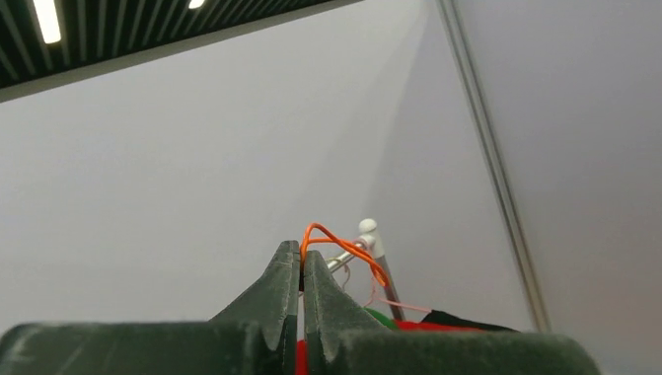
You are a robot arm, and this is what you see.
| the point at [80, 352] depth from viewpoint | 1.2 inches |
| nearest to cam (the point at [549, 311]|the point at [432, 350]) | The point at [432, 350] |
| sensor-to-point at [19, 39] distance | 111.7 inches |
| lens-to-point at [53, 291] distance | 22.8 inches |
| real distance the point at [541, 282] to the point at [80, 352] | 46.1 inches |
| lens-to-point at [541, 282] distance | 41.5 inches |
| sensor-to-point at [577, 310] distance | 39.6 inches |
